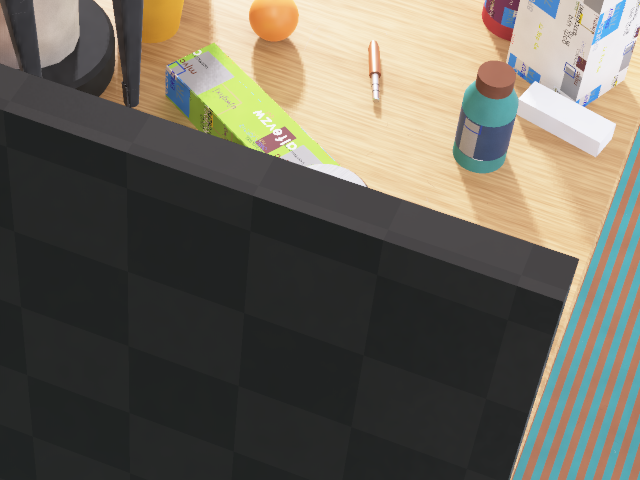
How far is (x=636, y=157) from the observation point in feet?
8.740

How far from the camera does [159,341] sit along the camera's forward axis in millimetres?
658

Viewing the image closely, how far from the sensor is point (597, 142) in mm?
1388

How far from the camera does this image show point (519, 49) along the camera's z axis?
1436 mm

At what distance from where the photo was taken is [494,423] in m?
0.617

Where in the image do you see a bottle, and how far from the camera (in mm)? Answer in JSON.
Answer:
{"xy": [486, 119], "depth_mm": 1331}

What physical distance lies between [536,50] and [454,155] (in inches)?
4.73

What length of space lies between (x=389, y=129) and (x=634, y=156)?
1.338m

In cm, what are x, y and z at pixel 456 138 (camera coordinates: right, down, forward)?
(11.1, -8.2, 137.3)

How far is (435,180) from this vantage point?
136.9 cm

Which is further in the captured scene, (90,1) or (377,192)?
(90,1)

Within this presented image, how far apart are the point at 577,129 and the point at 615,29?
0.087 m

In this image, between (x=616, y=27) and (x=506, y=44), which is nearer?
(x=616, y=27)

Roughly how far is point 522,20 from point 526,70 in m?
0.049

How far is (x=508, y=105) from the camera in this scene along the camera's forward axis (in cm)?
132.9

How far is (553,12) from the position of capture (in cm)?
138.0

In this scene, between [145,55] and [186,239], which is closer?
[186,239]

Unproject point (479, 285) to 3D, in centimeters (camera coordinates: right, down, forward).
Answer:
(5.3, 1.5, 56.5)

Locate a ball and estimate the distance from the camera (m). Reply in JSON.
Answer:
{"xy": [273, 18], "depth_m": 1.426}
